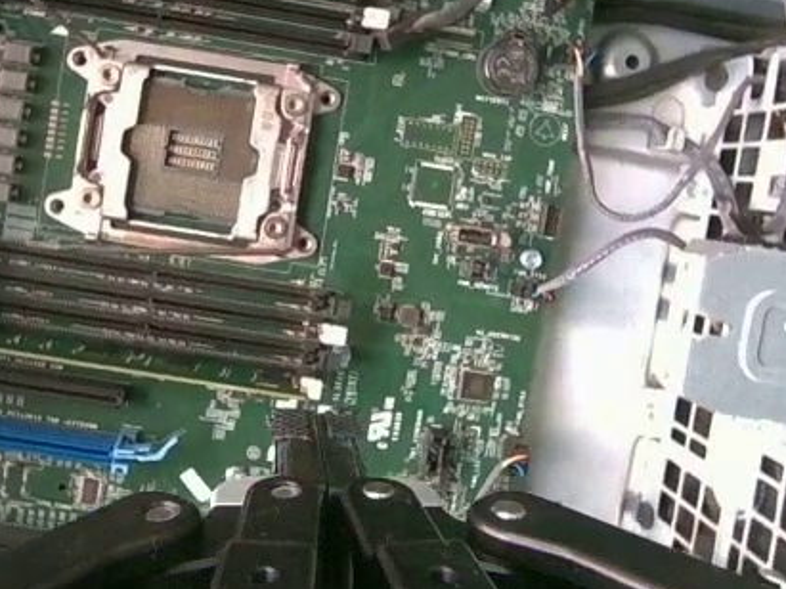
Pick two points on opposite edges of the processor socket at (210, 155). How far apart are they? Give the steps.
Physical span ≈ 8.4 cm
Edge pixels: (79, 136), (302, 169)
Apparent span = √((302 − 79)² + (169 − 136)²) = 225 px
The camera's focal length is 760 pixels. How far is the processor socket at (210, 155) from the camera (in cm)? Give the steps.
Distance from the camera = focal length × physical span / apparent span = 760 × 8.4 / 225 = 28.4 cm
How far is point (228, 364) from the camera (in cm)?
28.4
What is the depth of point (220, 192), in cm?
28.2
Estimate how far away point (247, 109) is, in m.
0.283
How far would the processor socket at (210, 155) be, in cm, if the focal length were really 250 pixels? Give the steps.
Distance from the camera = focal length × physical span / apparent span = 250 × 8.4 / 225 = 9.3 cm
